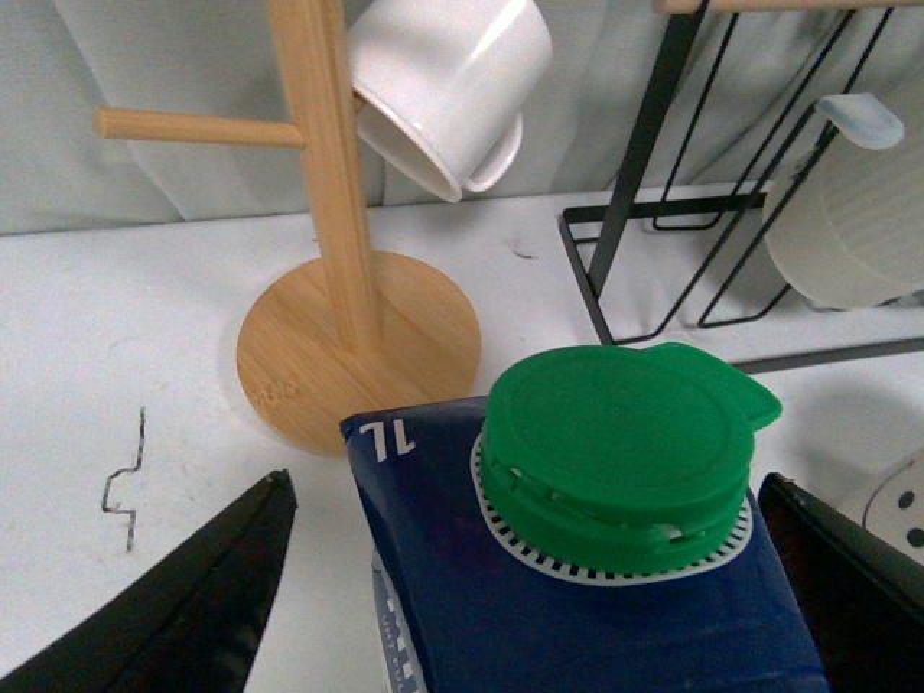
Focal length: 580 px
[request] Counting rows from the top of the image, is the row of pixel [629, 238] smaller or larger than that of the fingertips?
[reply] smaller
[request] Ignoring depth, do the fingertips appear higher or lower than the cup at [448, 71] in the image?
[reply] lower
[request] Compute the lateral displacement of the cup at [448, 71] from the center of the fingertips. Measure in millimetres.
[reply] left: 13
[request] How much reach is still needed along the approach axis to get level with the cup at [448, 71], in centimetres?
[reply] 13.7
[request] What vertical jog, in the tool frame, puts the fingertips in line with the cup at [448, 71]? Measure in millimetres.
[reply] up: 56
